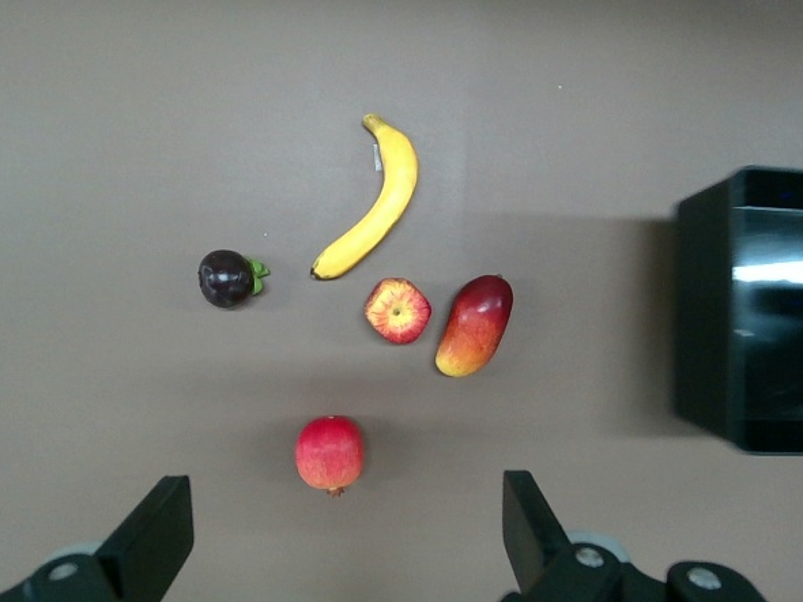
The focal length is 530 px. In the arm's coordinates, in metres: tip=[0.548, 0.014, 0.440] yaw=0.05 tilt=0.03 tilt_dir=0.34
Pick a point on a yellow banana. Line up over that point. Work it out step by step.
Yellow banana: pixel (350, 248)
Where the gripper would land: (364, 314)
Offset right in the picture ≈ -0.015 m
Offset up in the picture ≈ 0.070 m
Picture right, in the arm's axes = (cos(yaw), sin(yaw)) = (cos(0.05), sin(0.05)) = (0.999, 0.050)
Picture up, in the arm's axes = (-sin(yaw), cos(yaw)) = (-0.050, 0.999)
Move = offset right × picture right + offset up × picture up = -0.015 × (0.999, 0.050) + 0.070 × (-0.050, 0.999) = (-0.018, 0.069) m
New position = tip + move = (0.548, 0.014) + (-0.018, 0.069) = (0.530, 0.083) m
Length of the move = √((-0.018)² + 0.069²) = 0.071 m
Lined up before moving (within 0.02 m)? 0.071 ≥ 0.02, so no
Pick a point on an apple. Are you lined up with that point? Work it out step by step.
Apple: pixel (396, 307)
Where the gripper would land: (364, 314)
Offset right in the picture ≈ 0.033 m
Offset up in the picture ≈ 0.008 m
Picture right, in the arm's axes = (cos(yaw), sin(yaw)) = (cos(0.05), sin(0.05)) = (0.999, 0.050)
Picture up, in the arm's axes = (-sin(yaw), cos(yaw)) = (-0.050, 0.999)
Move = offset right × picture right + offset up × picture up = 0.033 × (0.999, 0.050) + 0.008 × (-0.050, 0.999) = (0.033, 0.010) m
New position = tip + move = (0.548, 0.014) + (0.033, 0.010) = (0.581, 0.024) m
Length of the move = √(0.033² + 0.010²) = 0.034 m
Lined up (within 0.02 m)? 0.034 ≥ 0.02, so no
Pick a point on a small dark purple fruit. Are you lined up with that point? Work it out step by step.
Small dark purple fruit: pixel (230, 278)
Where the gripper would land: (364, 314)
Offset right in the picture ≈ -0.141 m
Offset up in the picture ≈ 0.040 m
Picture right, in the arm's axes = (cos(yaw), sin(yaw)) = (cos(0.05), sin(0.05)) = (0.999, 0.050)
Picture up, in the arm's axes = (-sin(yaw), cos(yaw)) = (-0.050, 0.999)
Move = offset right × picture right + offset up × picture up = -0.141 × (0.999, 0.050) + 0.040 × (-0.050, 0.999) = (-0.143, 0.033) m
New position = tip + move = (0.548, 0.014) + (-0.143, 0.033) = (0.405, 0.047) m
Length of the move = √((-0.143)² + 0.033²) = 0.147 m
Lined up (within 0.02 m)? 0.147 ≥ 0.02, so no
